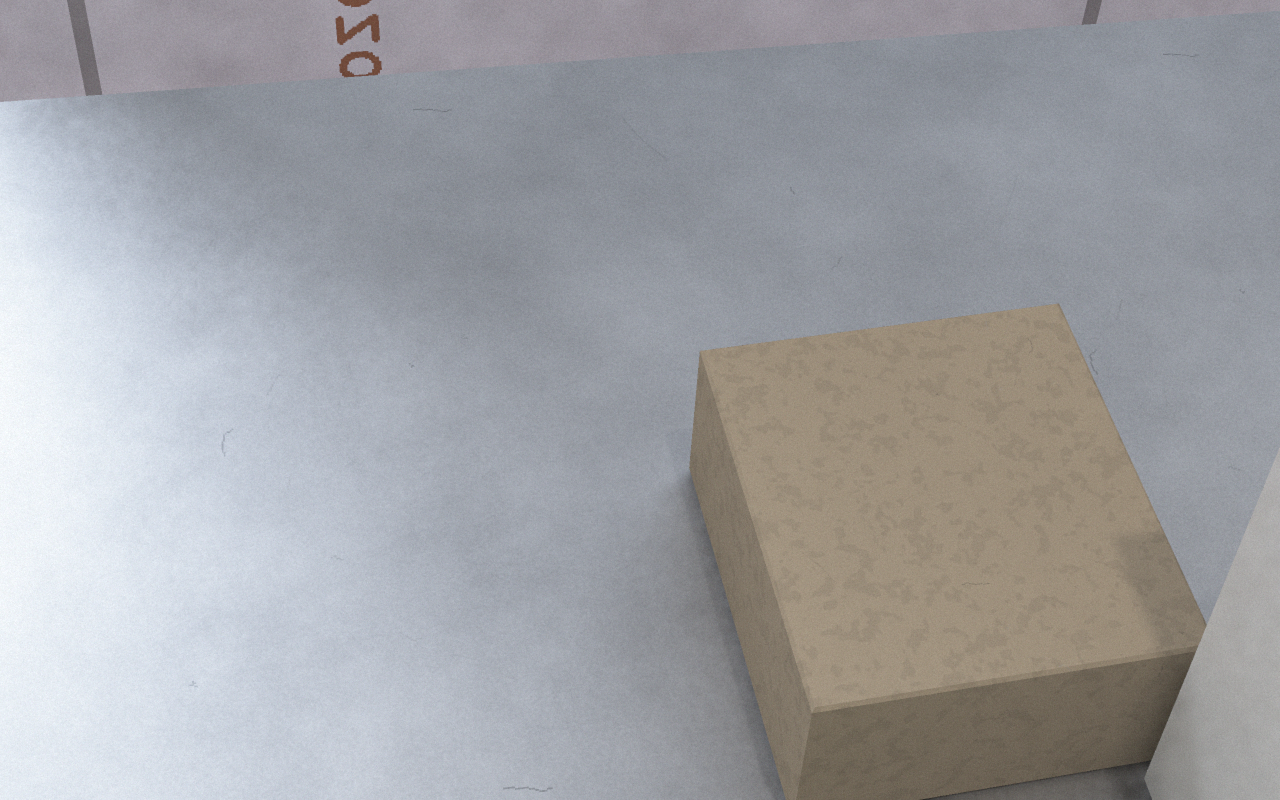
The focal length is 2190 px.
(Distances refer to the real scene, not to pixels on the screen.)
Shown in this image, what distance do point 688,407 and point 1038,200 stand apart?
4.80 inches

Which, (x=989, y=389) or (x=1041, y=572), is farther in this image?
(x=989, y=389)

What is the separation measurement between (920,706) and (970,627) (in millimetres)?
20

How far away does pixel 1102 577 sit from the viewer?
17.75 inches

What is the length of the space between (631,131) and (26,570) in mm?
205

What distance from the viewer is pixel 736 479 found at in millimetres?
468

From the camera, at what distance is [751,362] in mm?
486

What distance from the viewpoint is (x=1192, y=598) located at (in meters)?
0.448

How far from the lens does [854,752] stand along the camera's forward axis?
1.451 ft

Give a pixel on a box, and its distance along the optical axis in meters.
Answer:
(938, 557), 0.452 meters

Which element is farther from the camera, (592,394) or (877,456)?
(592,394)

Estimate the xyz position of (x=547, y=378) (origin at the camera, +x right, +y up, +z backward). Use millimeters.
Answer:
(-23, 5, -538)

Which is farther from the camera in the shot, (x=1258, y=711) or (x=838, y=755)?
(x=838, y=755)

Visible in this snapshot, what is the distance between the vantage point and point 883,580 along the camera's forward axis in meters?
0.448

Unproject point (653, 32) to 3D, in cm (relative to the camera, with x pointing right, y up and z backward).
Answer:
(0.5, 12.7, -75.3)

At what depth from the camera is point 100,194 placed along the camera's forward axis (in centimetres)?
57.3

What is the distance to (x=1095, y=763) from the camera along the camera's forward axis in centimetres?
46.8

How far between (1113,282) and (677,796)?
0.193m
